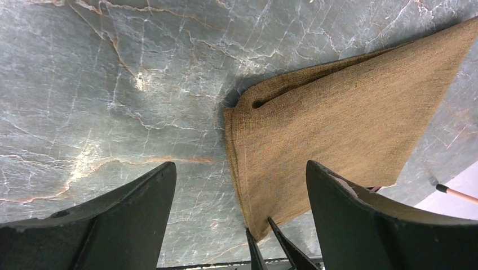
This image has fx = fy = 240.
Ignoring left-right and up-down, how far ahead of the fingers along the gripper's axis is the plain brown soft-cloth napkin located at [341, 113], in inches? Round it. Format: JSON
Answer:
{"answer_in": 3}
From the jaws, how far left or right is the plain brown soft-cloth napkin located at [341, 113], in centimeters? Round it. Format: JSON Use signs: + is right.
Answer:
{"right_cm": 9}
